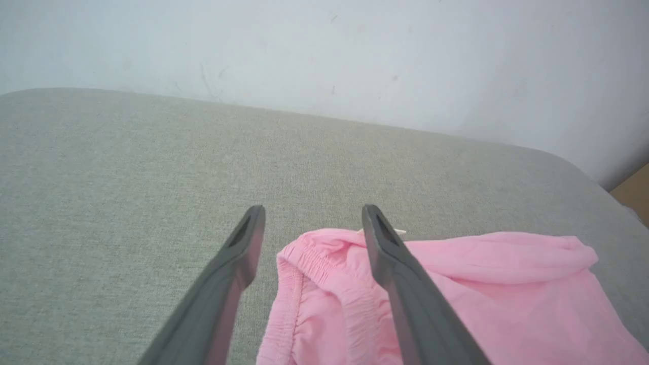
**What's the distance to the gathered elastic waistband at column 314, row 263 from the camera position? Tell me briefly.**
The depth of the gathered elastic waistband at column 314, row 263 is 18 centimetres.

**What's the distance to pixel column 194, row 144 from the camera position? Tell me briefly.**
The depth of pixel column 194, row 144 is 29 centimetres.

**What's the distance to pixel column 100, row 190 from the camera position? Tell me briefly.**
The depth of pixel column 100, row 190 is 22 centimetres.

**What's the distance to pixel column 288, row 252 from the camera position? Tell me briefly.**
The depth of pixel column 288, row 252 is 19 centimetres.

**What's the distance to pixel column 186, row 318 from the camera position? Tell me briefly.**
The depth of pixel column 186, row 318 is 6 centimetres.

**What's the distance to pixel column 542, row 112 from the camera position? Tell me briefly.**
The depth of pixel column 542, row 112 is 60 centimetres.

